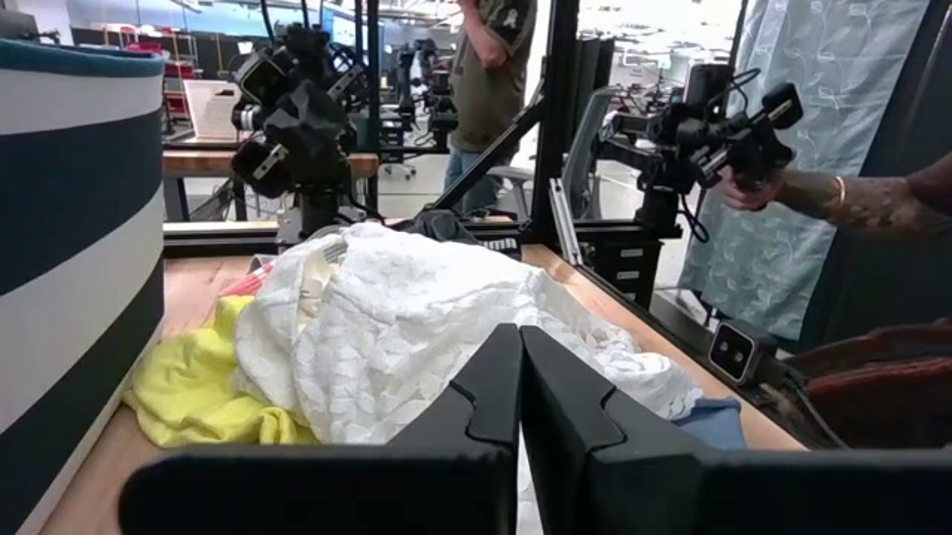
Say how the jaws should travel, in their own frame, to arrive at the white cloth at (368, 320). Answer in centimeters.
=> left by 8.9, down by 9.0, forward by 20.8
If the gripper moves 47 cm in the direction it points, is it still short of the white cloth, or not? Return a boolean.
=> False
